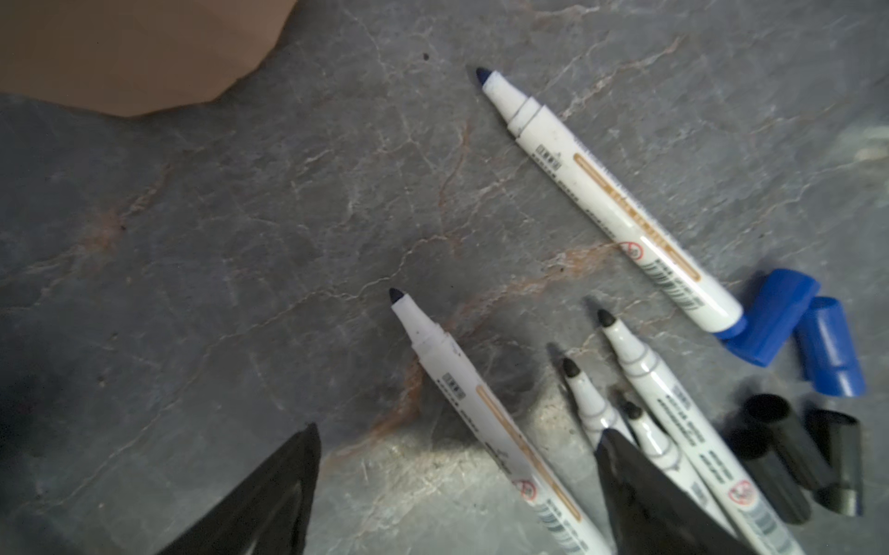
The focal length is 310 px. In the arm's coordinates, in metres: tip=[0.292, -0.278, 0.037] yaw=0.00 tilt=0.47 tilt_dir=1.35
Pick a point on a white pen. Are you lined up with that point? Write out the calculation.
White pen: at (446, 363)
Going straight down, the gripper lands at: (441, 420)
Offset right in the image ~ 0.001 m
Offset up in the image ~ 0.023 m
Image right, in the arm's axes = (cos(yaw), sin(yaw)) = (cos(0.00), sin(0.00)) = (1.000, 0.000)
Image up, in the arm's axes = (-sin(yaw), cos(yaw)) = (0.000, 1.000)
Move = offset right * image right + offset up * image up = 0.001 * (1.000, 0.000) + 0.023 * (0.000, 1.000) = (0.001, 0.023) m
Goal = tip + move = (0.292, -0.278) + (0.001, 0.023) = (0.293, -0.255) m
Length of the move = sqrt(0.001**2 + 0.023**2) = 0.023 m
Lined up (within 0.02 m)? 0.023 >= 0.02, so no
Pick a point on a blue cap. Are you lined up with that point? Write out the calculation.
Blue cap: at (788, 290)
Going straight down, the gripper lands at: (441, 420)
Offset right in the image ~ 0.127 m
Offset up in the image ~ 0.044 m
Image right, in the arm's axes = (cos(yaw), sin(yaw)) = (cos(0.00), sin(0.00)) = (1.000, 0.000)
Image up, in the arm's axes = (-sin(yaw), cos(yaw)) = (0.000, 1.000)
Move = offset right * image right + offset up * image up = 0.127 * (1.000, 0.000) + 0.044 * (0.000, 1.000) = (0.127, 0.044) m
Goal = tip + move = (0.292, -0.278) + (0.127, 0.044) = (0.419, -0.234) m
Length of the move = sqrt(0.127**2 + 0.044**2) = 0.134 m
Lined up (within 0.02 m)? 0.134 >= 0.02, so no
